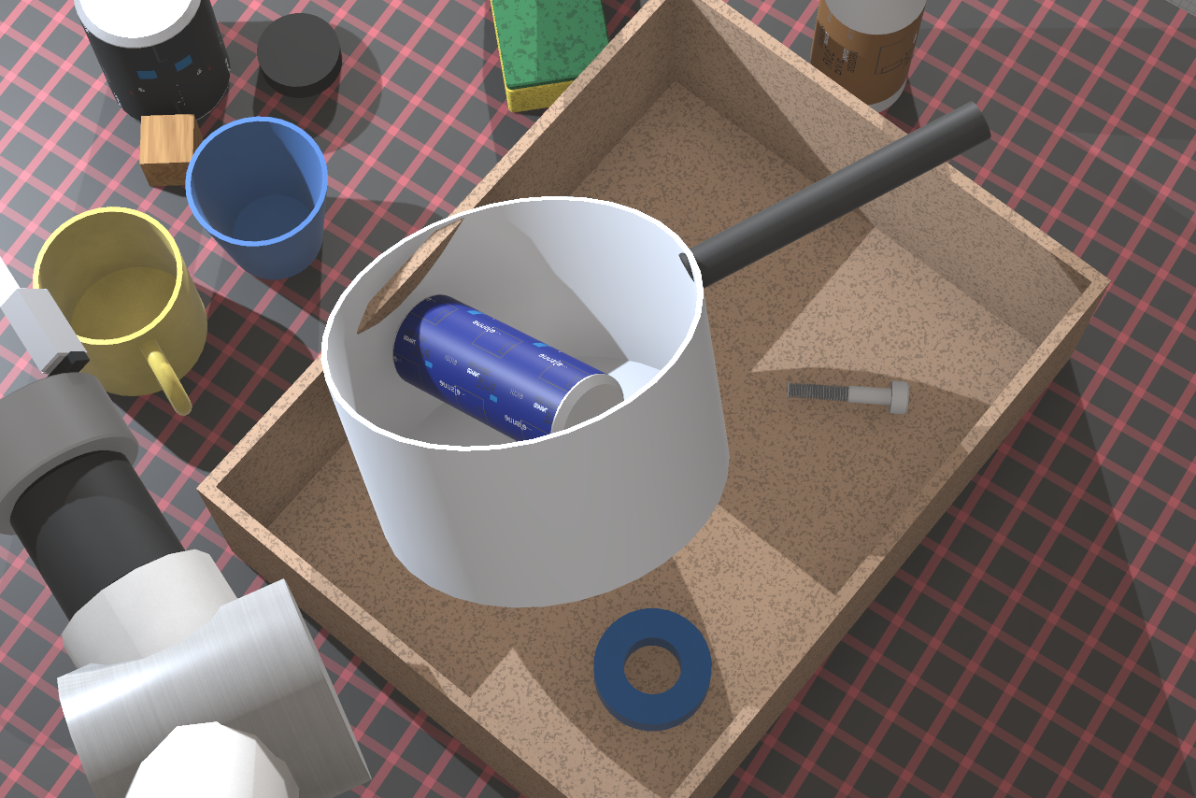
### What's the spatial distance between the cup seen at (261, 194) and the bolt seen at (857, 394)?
0.38m.

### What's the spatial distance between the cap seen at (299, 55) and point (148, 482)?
0.28m.

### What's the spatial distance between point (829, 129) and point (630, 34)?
0.13m.

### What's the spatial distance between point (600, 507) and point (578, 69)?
0.34m.

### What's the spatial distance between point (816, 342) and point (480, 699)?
0.29m.

